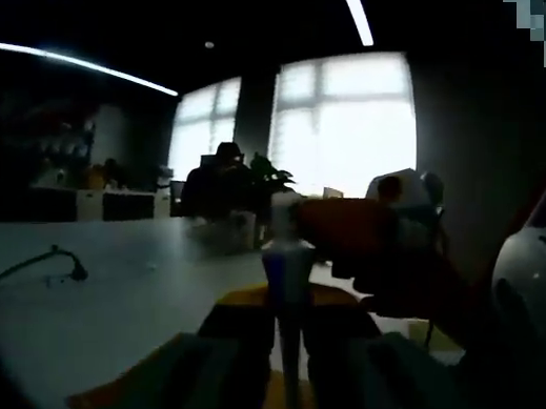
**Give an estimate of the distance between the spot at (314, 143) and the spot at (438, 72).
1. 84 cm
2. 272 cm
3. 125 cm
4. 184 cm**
4. 184 cm

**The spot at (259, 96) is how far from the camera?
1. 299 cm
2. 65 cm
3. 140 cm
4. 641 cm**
1. 299 cm

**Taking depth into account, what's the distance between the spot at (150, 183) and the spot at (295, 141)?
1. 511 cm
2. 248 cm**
2. 248 cm

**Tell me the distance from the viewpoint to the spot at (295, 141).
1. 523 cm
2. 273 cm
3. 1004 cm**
2. 273 cm

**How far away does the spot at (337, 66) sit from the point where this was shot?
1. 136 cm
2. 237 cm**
2. 237 cm

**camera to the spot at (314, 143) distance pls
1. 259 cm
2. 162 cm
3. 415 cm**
1. 259 cm

